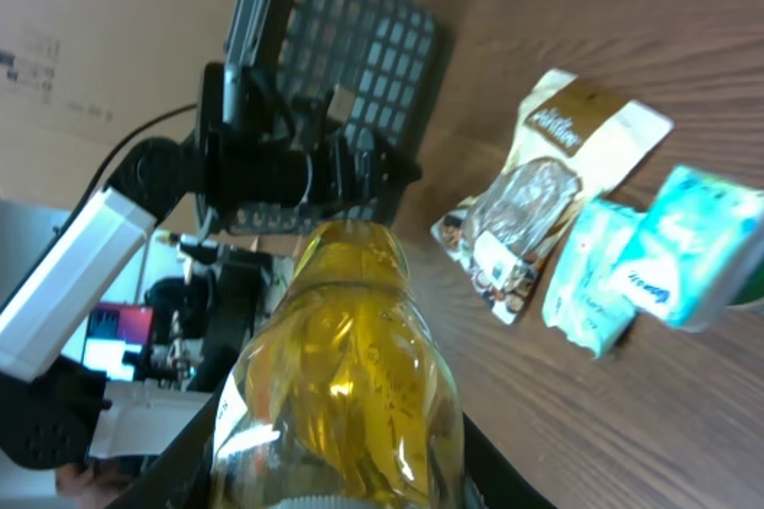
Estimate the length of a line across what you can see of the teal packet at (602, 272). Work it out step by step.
Actual size: about 11.3 cm
Edges: (576, 343), (626, 208)
Apparent size = sqrt((626 - 576)^2 + (343 - 208)^2) = 144 px
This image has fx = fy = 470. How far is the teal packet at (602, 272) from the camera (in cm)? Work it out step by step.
Distance from the camera = focal length * actual size / apparent size = 470 * 11.3 / 144 = 36.9 cm
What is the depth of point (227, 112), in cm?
42.2
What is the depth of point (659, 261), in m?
0.245
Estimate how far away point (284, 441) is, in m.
0.076
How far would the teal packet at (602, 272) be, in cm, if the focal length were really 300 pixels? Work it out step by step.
Distance from the camera = focal length * actual size / apparent size = 300 * 11.3 / 144 = 23.5 cm
